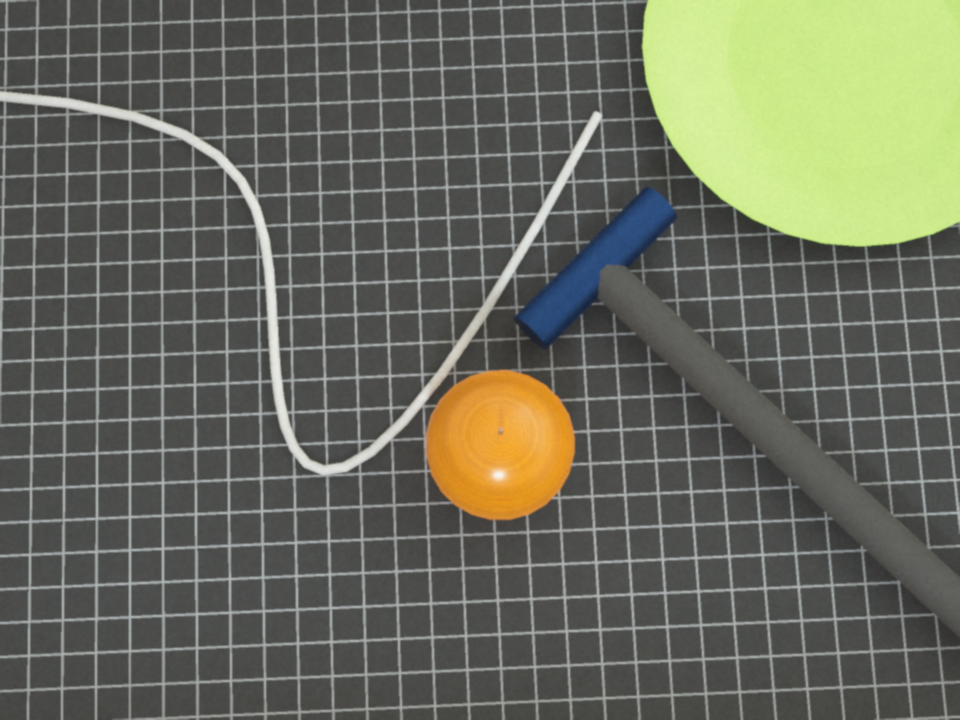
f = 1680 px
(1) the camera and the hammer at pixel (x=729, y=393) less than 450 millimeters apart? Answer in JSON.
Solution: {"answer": false}
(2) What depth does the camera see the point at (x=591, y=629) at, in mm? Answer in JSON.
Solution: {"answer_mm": 948}
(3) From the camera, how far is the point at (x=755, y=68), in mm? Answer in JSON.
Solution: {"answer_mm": 1017}
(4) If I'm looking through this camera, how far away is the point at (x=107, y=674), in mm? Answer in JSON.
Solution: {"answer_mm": 944}
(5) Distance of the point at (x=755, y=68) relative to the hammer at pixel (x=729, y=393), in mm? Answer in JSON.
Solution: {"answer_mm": 207}
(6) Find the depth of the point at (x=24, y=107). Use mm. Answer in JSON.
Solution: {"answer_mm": 1018}
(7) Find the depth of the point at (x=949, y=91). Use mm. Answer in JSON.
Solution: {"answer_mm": 1013}
